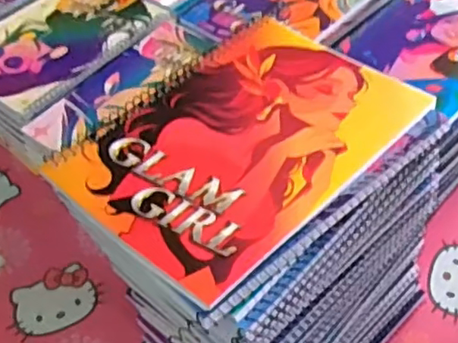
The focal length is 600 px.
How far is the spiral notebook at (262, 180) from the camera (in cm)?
36.5
